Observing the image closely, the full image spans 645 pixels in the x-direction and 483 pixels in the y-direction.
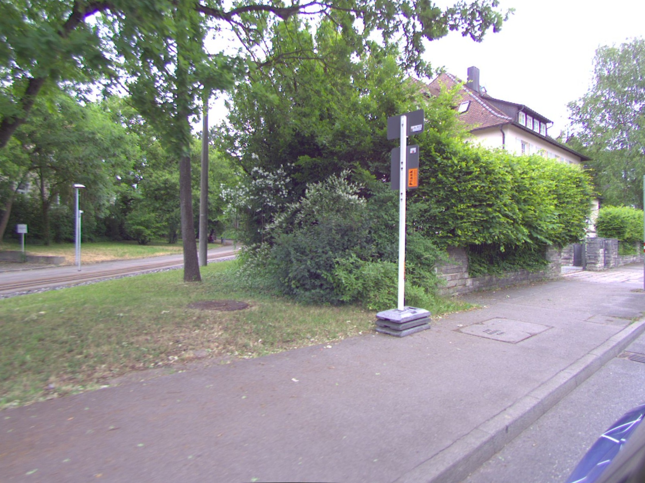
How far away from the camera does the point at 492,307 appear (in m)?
7.79

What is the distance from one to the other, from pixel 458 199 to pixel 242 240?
6464 mm

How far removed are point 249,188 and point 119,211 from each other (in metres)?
30.6

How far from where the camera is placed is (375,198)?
862 centimetres

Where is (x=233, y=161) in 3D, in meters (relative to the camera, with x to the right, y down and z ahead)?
(-2.82, -2.43, 12.44)

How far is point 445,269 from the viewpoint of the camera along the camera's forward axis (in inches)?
358

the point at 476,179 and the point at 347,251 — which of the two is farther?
the point at 476,179

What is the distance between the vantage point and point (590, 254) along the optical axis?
18619mm

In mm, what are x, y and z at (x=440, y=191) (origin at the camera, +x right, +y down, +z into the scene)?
(2496, -1034, 8753)

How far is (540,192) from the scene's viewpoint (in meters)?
10.7

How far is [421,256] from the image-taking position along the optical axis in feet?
27.0

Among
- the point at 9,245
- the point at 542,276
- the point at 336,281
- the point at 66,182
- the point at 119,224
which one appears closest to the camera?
the point at 336,281

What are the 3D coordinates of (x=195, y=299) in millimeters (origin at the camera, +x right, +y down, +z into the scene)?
(-2343, 1037, 7236)

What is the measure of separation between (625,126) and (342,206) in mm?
31306

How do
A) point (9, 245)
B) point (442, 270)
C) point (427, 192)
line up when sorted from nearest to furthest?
1. point (442, 270)
2. point (427, 192)
3. point (9, 245)

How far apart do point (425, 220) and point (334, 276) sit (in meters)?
2.46

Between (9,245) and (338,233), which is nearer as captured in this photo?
(338,233)

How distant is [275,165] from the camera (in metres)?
12.9

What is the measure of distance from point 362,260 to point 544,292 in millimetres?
5368

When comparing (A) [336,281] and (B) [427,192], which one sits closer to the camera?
(A) [336,281]

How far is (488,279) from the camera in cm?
1062

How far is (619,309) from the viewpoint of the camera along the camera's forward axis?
26.1 feet

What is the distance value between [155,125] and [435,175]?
636 centimetres
